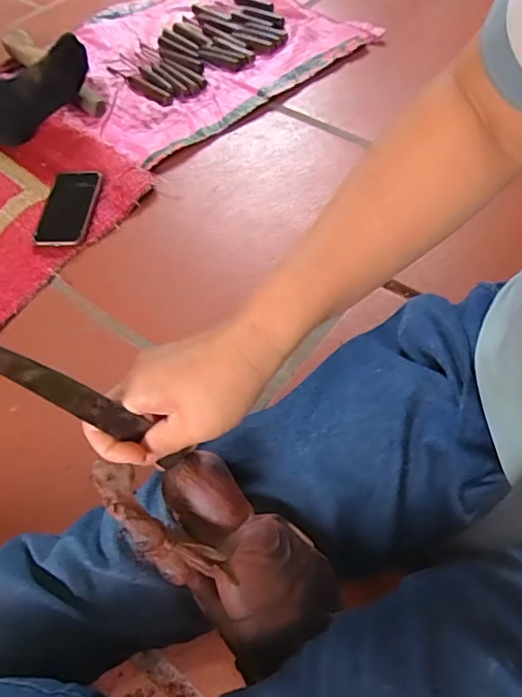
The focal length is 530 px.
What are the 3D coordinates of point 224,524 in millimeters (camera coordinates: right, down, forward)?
(-25, 119, 356)

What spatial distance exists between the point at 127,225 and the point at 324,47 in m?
0.547

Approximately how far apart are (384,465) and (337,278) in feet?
0.516

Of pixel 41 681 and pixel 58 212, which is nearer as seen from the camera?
pixel 41 681

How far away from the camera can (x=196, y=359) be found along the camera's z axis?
0.308 metres

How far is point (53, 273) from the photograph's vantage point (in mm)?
738

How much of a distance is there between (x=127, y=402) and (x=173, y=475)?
0.267 ft

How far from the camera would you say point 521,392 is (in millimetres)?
311

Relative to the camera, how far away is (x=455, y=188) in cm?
31.8

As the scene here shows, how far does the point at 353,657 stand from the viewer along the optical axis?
28.1cm

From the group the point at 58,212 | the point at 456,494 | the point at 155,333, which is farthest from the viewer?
the point at 58,212

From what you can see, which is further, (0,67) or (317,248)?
(0,67)

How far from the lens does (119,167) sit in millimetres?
839

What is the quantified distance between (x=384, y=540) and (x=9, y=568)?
0.291m

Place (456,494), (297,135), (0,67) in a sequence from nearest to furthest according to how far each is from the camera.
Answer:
(456,494) → (297,135) → (0,67)

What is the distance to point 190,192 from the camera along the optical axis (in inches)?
32.45

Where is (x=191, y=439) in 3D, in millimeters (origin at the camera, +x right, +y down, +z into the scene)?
(-41, 53, 311)

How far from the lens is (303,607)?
34.2 centimetres

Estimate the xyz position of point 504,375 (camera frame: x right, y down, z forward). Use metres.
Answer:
(0.153, 0.017, 0.331)

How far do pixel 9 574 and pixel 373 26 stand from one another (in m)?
1.105

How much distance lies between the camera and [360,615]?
322 mm

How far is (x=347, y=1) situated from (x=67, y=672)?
4.179ft

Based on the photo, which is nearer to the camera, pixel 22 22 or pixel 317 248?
pixel 317 248
